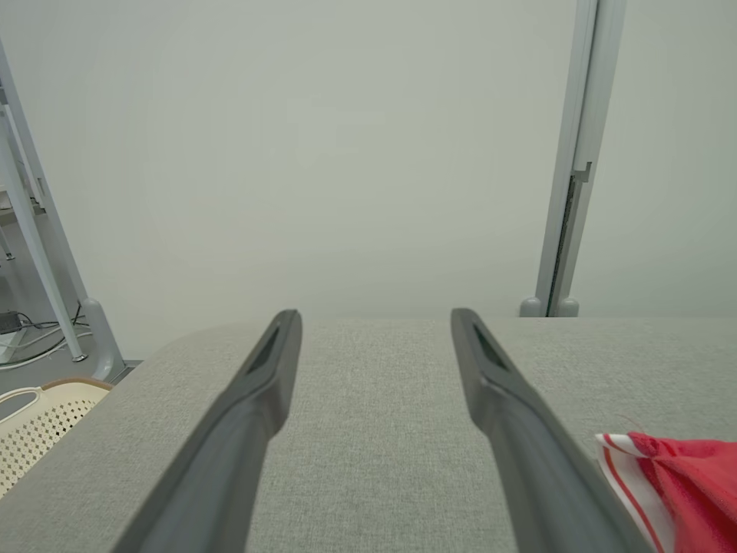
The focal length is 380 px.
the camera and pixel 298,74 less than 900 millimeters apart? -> yes
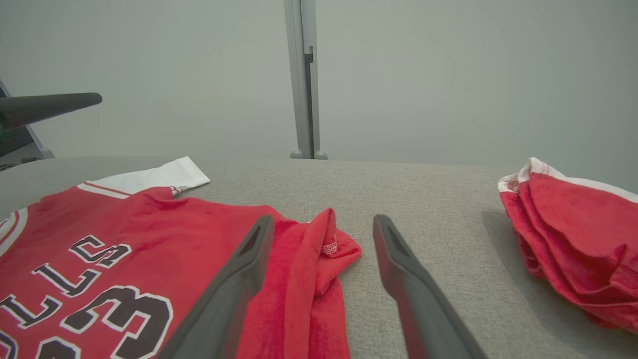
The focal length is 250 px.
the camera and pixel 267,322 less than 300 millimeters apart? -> yes
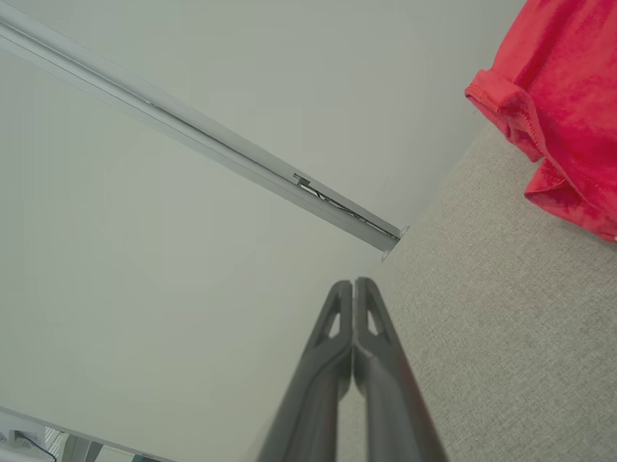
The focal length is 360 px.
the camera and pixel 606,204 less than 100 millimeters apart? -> no
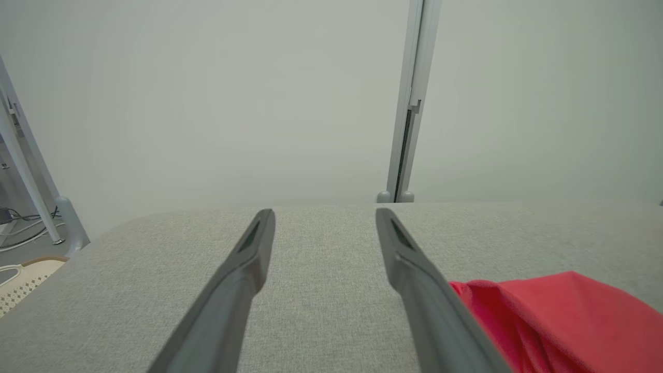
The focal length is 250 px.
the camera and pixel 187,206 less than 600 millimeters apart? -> no
